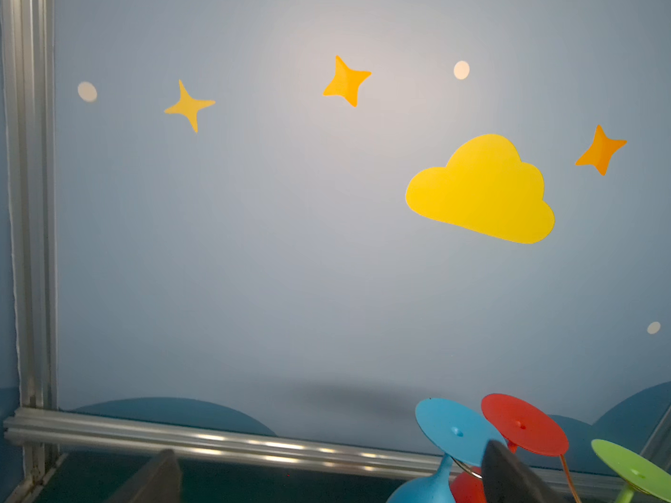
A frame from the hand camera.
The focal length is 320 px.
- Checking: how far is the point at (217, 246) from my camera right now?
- 45.4 cm.
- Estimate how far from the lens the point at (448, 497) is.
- 27.2 cm, roughly.
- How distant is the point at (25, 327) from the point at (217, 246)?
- Straight line: 28.3 cm.
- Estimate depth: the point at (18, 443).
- Its depth is about 43.5 cm.
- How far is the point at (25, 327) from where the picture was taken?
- 42.9 cm.
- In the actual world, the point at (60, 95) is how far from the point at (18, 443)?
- It's about 45.4 cm.
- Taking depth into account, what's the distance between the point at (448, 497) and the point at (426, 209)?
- approx 33.6 cm
